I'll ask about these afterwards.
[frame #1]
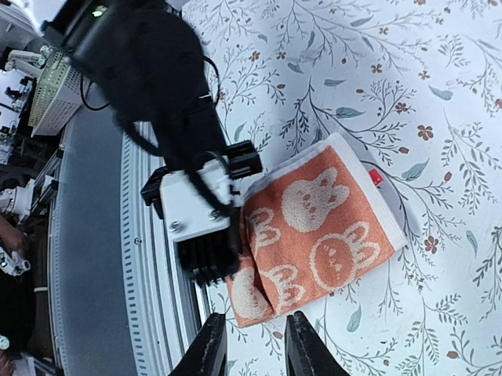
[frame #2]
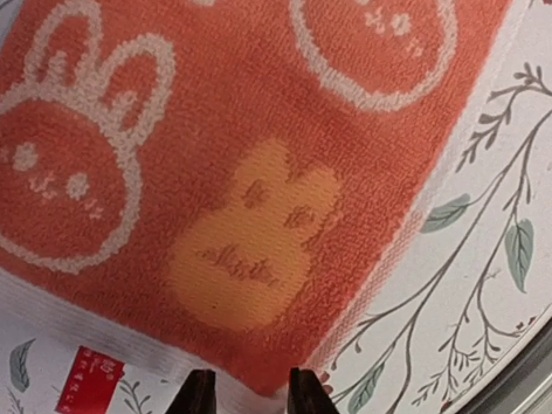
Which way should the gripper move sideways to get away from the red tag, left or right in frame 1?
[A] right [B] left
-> B
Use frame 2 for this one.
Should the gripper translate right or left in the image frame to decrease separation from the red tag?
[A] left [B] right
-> A
